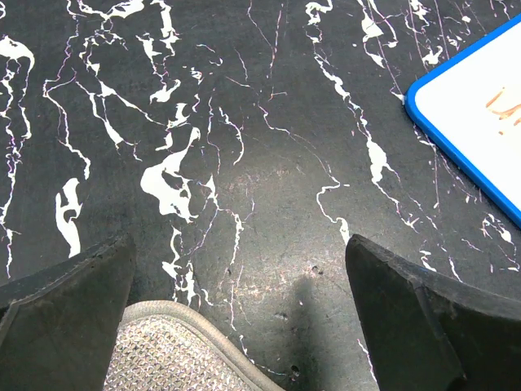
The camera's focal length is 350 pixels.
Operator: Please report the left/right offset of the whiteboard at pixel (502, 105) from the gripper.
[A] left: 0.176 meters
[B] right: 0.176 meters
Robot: B
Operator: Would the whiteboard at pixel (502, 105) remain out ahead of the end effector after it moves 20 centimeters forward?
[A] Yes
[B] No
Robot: B
